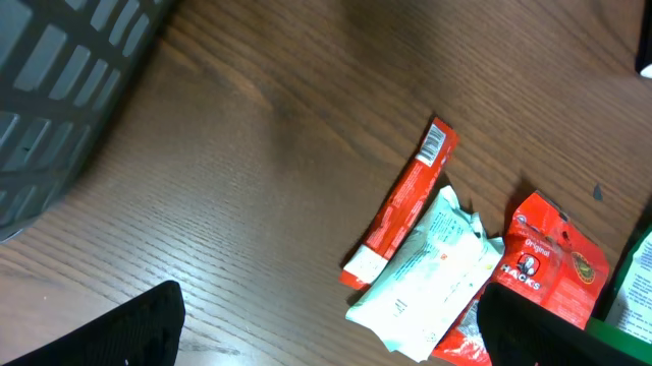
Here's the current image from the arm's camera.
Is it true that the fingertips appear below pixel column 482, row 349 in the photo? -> No
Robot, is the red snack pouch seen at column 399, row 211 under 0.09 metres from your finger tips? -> No
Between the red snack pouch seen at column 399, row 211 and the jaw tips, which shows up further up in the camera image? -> The red snack pouch seen at column 399, row 211
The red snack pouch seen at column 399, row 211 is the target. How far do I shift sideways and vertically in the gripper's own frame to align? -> Right by 0.058 metres / down by 0.067 metres
